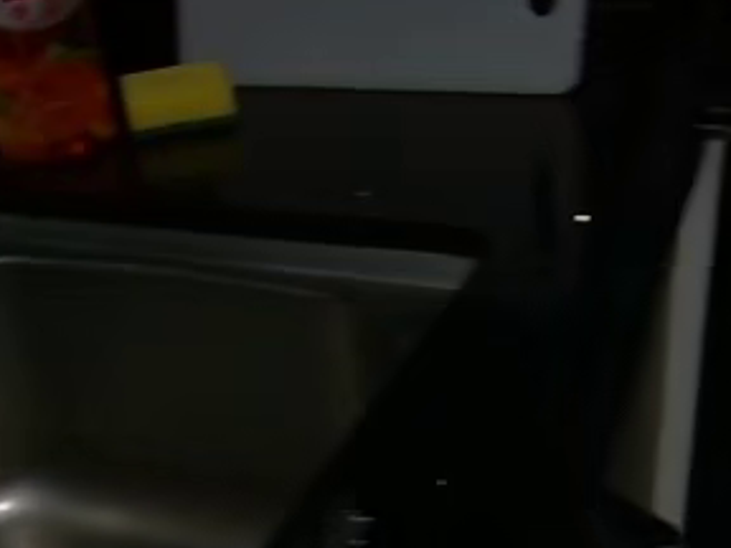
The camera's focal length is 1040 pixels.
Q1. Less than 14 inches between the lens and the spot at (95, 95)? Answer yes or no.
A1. No

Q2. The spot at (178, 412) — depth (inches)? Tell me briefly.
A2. Depth: 23.9 inches.

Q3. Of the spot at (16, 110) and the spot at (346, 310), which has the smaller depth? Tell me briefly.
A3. I'd say the spot at (346, 310).

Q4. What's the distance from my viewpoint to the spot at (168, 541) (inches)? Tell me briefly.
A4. Approximately 24.3 inches.

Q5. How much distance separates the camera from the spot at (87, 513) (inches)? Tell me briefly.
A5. Looks like 25.0 inches.

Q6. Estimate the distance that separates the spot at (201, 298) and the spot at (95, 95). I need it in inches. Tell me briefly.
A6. 6.9 inches

